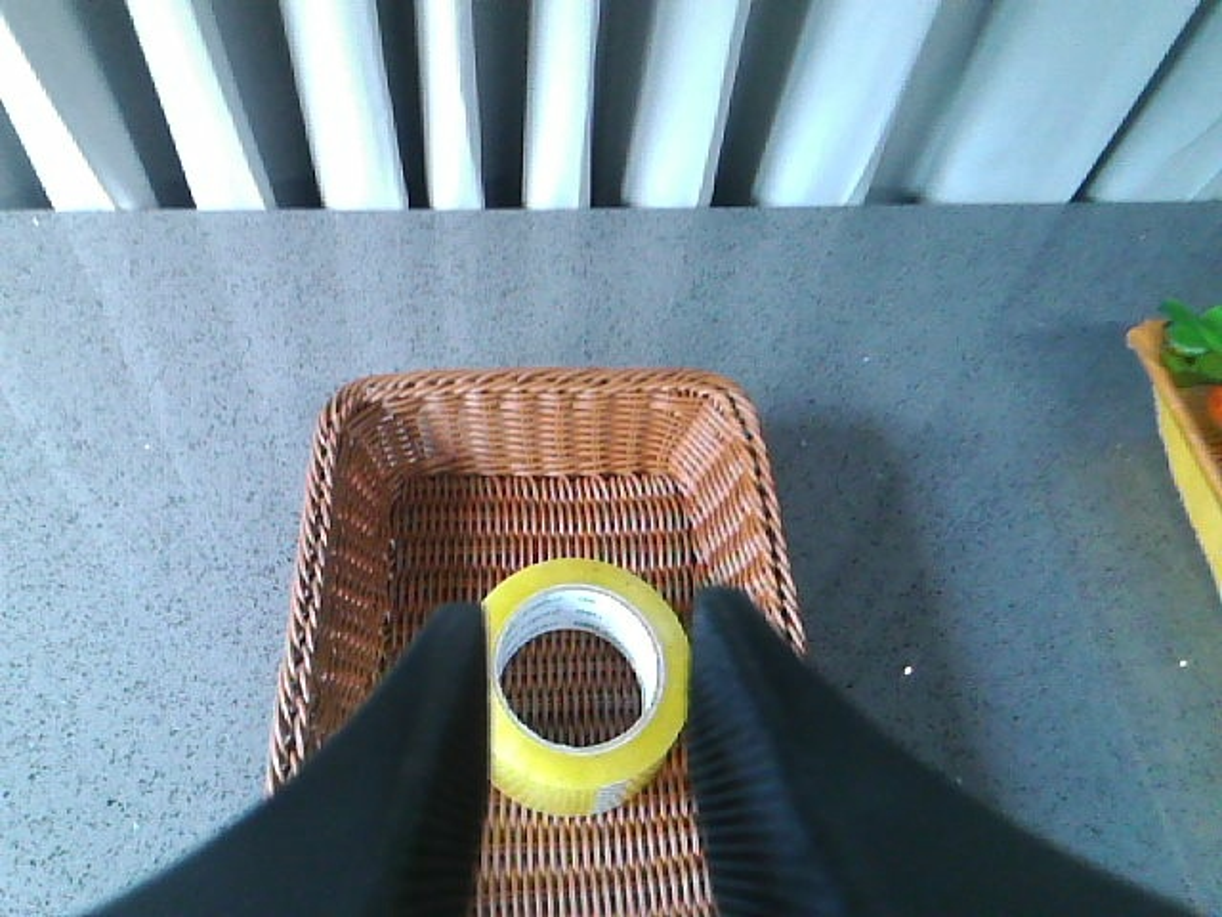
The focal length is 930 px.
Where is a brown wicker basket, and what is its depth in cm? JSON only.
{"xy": [451, 478], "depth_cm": 55.0}
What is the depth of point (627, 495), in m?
0.55
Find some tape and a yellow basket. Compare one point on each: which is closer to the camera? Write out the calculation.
Tape: pixel (592, 597), depth ~ 46.6 cm
Yellow basket: pixel (1190, 434), depth ~ 57.0 cm
Compare the depths: 46.6 < 57.0
Answer: tape
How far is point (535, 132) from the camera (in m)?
0.66
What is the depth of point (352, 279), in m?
0.65
